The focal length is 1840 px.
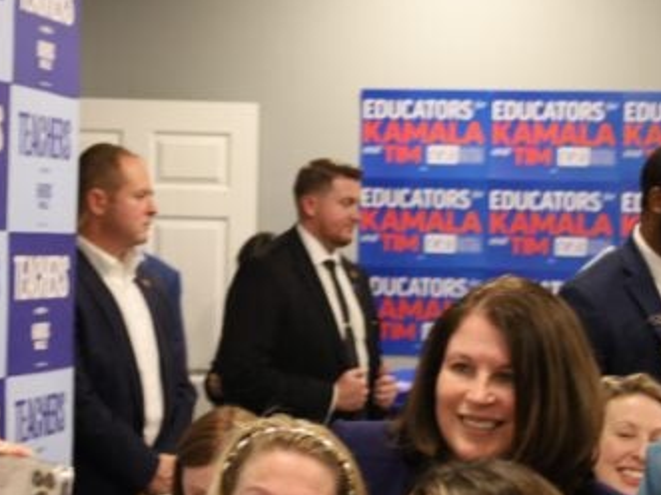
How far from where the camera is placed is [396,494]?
9.54ft

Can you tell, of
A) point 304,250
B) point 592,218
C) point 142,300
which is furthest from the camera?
point 592,218

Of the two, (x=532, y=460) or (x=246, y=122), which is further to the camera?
(x=246, y=122)

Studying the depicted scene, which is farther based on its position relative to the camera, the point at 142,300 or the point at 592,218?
the point at 592,218

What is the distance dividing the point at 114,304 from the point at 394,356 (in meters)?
3.35

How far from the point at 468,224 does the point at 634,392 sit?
409 cm

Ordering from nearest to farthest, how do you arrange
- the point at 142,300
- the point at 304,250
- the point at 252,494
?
1. the point at 252,494
2. the point at 142,300
3. the point at 304,250

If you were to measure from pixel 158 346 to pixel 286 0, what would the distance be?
3.36 metres

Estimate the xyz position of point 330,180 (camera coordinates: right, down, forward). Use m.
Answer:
(0.00, -0.23, 6.36)

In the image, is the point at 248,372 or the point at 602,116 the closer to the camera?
the point at 248,372

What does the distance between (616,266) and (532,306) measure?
1.90 m

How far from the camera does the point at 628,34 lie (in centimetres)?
782

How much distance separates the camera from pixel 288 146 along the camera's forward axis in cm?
803

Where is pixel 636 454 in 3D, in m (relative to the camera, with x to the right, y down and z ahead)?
(0.64, 0.43, 3.82)

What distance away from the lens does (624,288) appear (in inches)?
185

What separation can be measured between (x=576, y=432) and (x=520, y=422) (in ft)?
0.29

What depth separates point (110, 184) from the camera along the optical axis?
496cm

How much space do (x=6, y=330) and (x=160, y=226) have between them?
3927mm

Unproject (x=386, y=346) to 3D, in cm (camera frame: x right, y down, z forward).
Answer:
(24, 43, 800)

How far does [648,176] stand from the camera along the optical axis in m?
4.96

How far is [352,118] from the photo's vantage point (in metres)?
8.03

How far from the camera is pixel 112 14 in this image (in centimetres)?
817

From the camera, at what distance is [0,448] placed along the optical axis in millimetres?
1821
